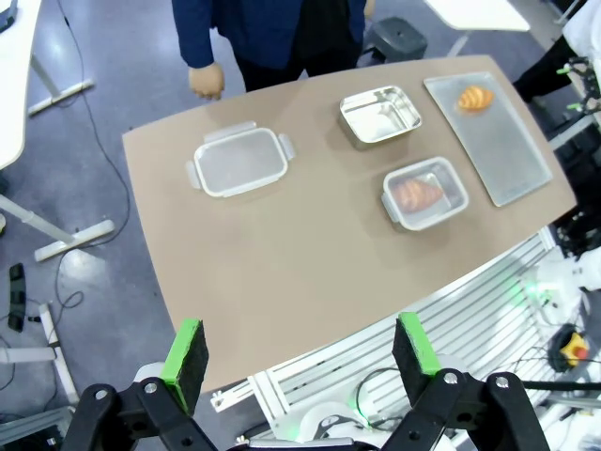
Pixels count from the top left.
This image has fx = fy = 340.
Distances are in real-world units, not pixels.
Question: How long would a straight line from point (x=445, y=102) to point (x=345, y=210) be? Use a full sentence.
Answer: As the crow flies, point (x=445, y=102) to point (x=345, y=210) is 46.8 cm.

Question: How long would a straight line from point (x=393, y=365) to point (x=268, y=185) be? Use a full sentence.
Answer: As the crow flies, point (x=393, y=365) to point (x=268, y=185) is 52.2 cm.

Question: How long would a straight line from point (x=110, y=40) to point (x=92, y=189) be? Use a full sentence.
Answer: As the crow flies, point (x=110, y=40) to point (x=92, y=189) is 112.6 cm.

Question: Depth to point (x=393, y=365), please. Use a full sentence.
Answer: The range from the camera to point (x=393, y=365) is 77.2 cm.

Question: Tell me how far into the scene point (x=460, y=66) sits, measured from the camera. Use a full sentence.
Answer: The distance from the camera to point (x=460, y=66) is 92.2 cm.

